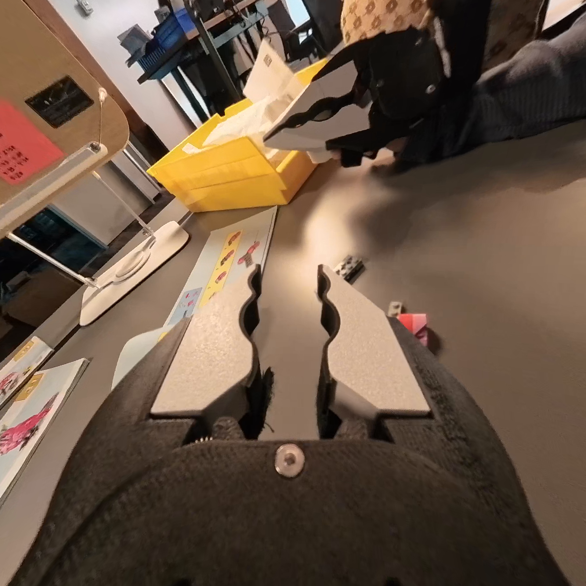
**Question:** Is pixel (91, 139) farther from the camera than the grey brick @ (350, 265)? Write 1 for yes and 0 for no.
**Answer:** 1

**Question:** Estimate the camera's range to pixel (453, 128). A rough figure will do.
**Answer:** 24 centimetres.

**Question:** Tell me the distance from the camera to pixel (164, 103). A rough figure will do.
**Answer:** 427 centimetres.

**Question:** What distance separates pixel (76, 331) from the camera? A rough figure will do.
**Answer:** 40 centimetres.

